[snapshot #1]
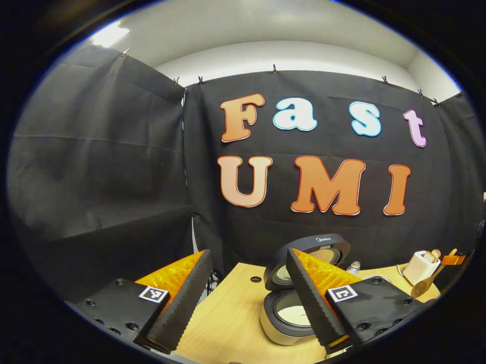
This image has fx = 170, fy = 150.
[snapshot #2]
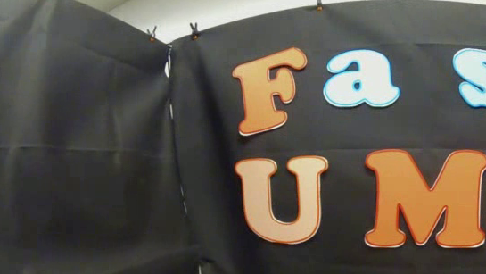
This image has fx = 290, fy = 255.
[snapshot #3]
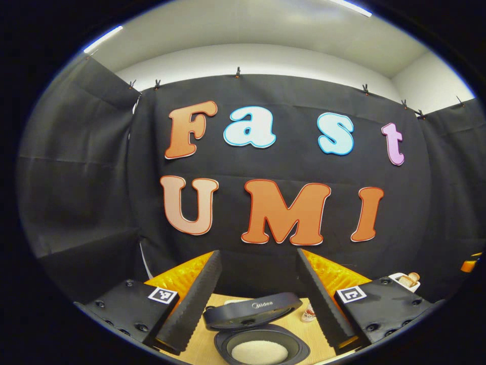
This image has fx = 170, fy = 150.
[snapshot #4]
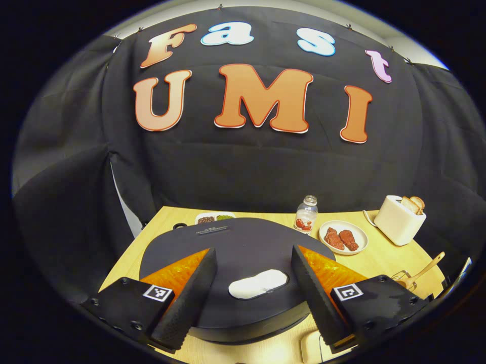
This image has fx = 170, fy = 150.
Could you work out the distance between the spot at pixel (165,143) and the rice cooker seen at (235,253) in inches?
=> 25.8
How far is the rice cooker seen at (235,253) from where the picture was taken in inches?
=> 6.3
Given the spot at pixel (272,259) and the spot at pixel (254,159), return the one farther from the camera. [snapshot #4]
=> spot at pixel (254,159)
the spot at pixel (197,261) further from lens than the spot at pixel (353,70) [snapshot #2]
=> Yes
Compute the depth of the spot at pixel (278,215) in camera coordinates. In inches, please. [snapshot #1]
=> 32.2
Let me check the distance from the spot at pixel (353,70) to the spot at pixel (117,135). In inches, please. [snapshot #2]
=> 30.6
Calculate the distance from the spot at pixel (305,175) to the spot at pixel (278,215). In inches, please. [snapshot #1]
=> 10.9
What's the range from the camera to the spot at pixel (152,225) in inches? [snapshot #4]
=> 22.1
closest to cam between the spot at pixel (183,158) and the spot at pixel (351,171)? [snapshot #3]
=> spot at pixel (351,171)
